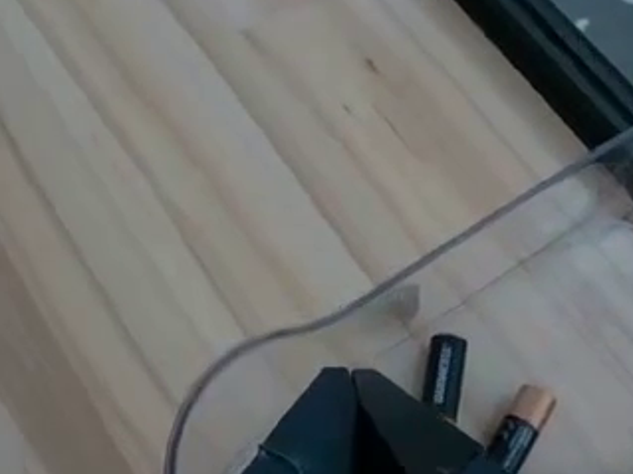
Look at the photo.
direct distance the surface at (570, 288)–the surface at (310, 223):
0.112 meters
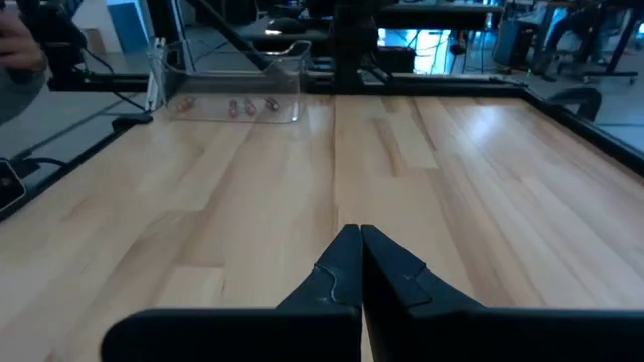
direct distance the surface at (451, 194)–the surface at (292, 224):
0.184 meters
